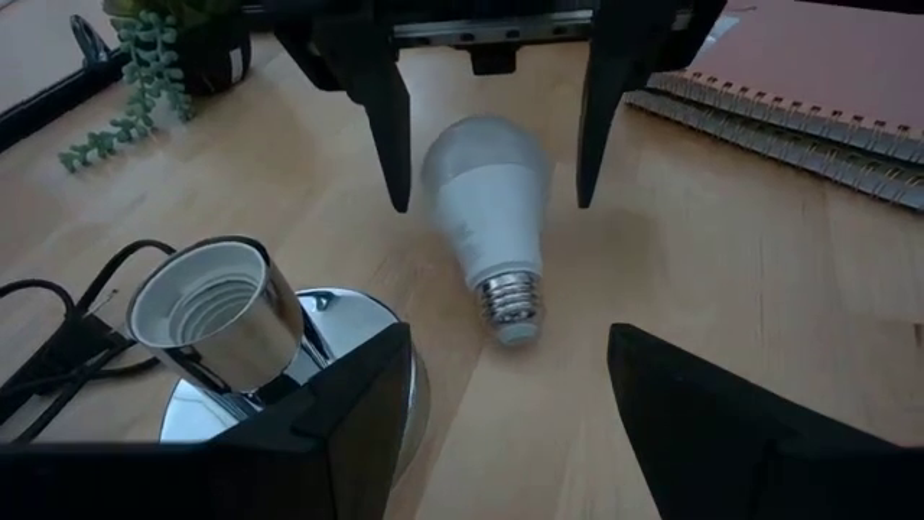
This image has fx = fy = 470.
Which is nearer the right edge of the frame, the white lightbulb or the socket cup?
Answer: The white lightbulb
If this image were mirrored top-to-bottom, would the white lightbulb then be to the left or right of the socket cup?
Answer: Right
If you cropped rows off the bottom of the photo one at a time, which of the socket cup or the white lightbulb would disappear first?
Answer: The socket cup
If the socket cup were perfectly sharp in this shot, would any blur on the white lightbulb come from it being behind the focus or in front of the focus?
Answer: Behind the focus
